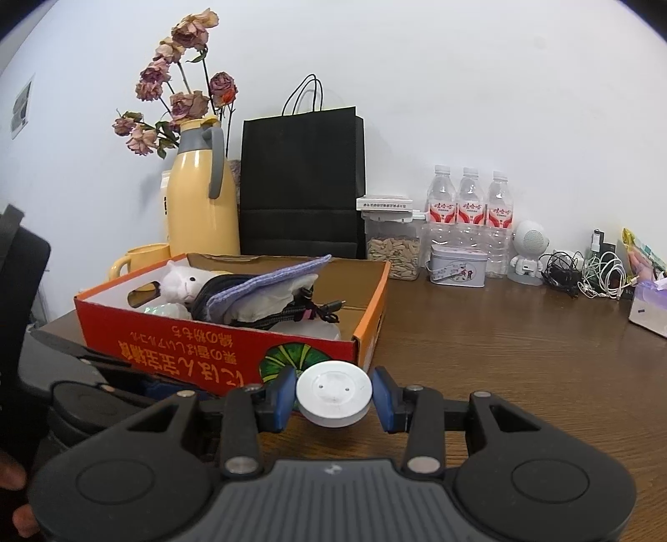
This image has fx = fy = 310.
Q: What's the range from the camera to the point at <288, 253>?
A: 61.7 cm
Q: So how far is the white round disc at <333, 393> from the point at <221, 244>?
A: 46.3 cm
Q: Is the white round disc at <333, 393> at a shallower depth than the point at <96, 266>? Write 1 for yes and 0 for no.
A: 1
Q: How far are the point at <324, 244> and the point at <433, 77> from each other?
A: 45.2 cm
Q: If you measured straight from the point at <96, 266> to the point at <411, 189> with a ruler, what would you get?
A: 115.6 cm
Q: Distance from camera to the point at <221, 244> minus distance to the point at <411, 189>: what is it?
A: -10.5 cm
